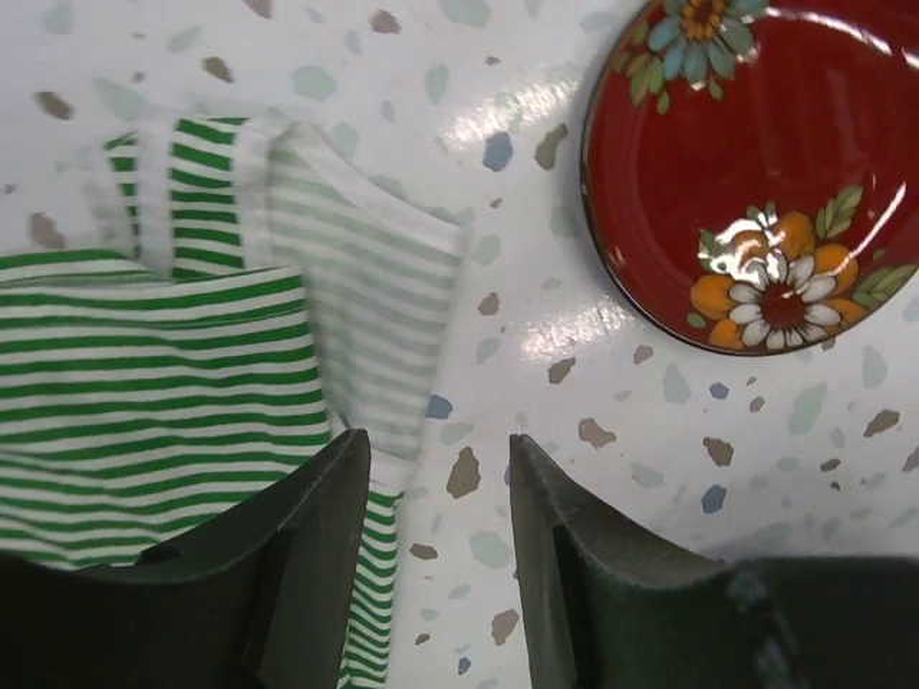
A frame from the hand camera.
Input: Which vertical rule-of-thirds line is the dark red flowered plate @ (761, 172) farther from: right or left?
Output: left
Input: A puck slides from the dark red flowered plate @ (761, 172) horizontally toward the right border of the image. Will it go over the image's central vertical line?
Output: no
